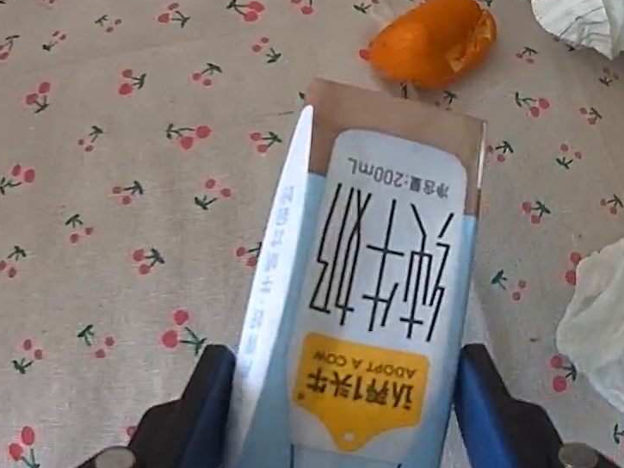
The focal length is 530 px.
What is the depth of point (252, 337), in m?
0.108
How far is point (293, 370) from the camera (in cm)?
10.4
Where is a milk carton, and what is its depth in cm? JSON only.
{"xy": [366, 320], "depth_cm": 11.0}
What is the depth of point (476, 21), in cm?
22.8
